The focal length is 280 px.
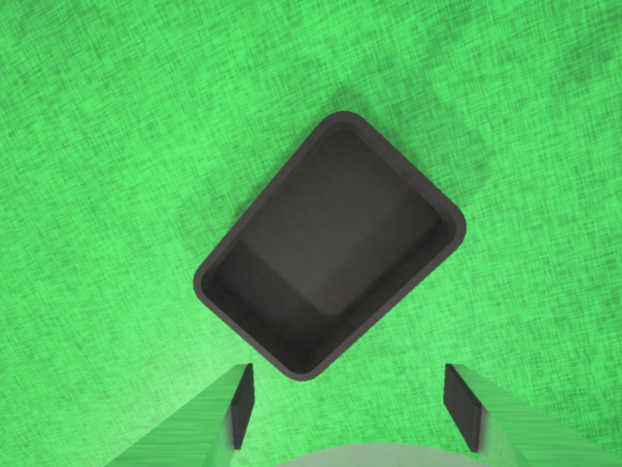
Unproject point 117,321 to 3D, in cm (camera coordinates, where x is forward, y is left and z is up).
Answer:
(24.6, 17.0, -7.7)

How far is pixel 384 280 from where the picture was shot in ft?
0.69

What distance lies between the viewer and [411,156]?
195mm

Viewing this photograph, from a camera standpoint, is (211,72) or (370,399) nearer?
(211,72)

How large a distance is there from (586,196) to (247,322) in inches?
9.84

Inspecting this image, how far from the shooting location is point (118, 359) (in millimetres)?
253

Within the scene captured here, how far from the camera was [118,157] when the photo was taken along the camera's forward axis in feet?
0.72

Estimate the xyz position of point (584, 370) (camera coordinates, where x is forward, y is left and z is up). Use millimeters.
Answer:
(208, -203, -102)

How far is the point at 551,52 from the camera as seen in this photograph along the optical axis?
17.5cm

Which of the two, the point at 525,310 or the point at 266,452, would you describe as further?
the point at 266,452

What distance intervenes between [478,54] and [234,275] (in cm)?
22.8

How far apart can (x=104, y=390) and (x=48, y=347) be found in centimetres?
6.5

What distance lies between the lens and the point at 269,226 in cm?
21.2

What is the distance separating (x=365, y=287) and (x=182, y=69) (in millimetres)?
208

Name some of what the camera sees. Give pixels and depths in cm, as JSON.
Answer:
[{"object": "tray", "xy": [328, 247], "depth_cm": 21.0}]

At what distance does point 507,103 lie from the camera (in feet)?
0.60

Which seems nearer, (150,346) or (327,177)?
(327,177)

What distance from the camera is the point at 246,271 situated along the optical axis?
22.0 centimetres
